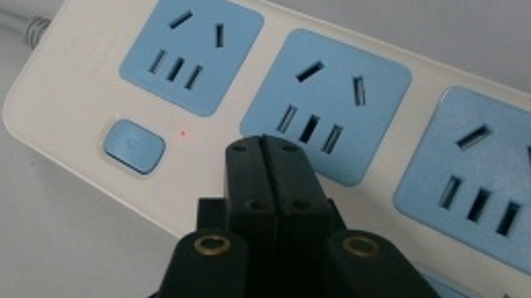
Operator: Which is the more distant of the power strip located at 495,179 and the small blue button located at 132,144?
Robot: small blue button
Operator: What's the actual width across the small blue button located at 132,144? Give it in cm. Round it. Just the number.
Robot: 1
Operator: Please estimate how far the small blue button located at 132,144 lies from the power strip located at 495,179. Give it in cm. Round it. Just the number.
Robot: 9
